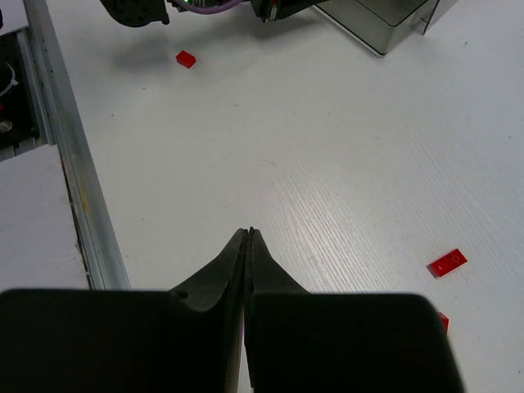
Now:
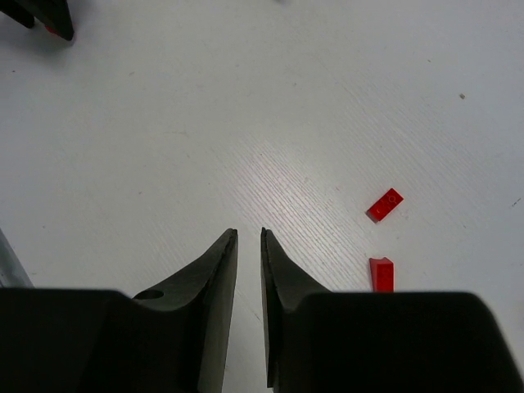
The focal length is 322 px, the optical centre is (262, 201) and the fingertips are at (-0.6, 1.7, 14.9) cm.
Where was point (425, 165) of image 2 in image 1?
[492, 234]
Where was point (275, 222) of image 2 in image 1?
[340, 257]
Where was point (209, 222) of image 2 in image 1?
[282, 245]
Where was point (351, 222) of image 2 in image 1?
[412, 272]
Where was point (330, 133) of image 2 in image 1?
[404, 188]
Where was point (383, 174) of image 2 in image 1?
[449, 234]
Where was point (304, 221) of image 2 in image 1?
[368, 262]
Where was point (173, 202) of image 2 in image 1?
[253, 221]
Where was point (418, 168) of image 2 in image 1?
[485, 235]
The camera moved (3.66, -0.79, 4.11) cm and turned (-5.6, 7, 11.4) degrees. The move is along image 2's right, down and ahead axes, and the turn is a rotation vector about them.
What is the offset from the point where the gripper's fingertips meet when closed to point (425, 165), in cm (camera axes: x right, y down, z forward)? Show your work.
Match in image 1: (492, 234)
Lens distortion: small, but there's too little parallax to triangulate reliably
Depth ≈ 33.5 cm
Right of the camera = (x - centre x) × depth / focal length = (425 - 262) × 33.5 / 322 = 17.0 cm
Down from the camera = (y - centre y) × depth / focal length = (165 - 201) × 33.5 / 322 = -3.7 cm
From the fingertips = (right, down, depth) - fingertips = (17.0, -3.7, 33.5) - (-0.6, 1.7, 14.9) = (17.6, -5.4, 18.6) cm
Between the fingers? no
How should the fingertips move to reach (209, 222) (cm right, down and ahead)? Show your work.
Match in image 1: (282, 245)
Lens distortion: small
With the camera's turn undone = (282, 245) rotated by (5.6, -7, -11.4) degrees = (248, 213)
Parallax in x = 248 - 209 = 39 px
Pixels from centre = 248 - 262 = -14 px
Depth = (focal length × move right - pixels from centre × move ahead) / parallax = (322 × 3.66 - (-14) × 4.11) / 39 = (1178.52 - (-57.54)) / 39 = 1236.06 / 39 = 31.7 cm
Right of the camera = (x - centre x) × depth / focal length = (209 - 262) × 31.7 / 322 = -5.2 cm
Down from the camera = (y - centre y) × depth / focal length = (222 - 201) × 31.7 / 322 = 2.1 cm
From the fingertips = (right, down, depth) - fingertips = (-5.2, 2.1, 31.7) - (-0.6, 1.7, 14.9) = (-4.6, 0.4, 16.8) cm
Between the fingers? no
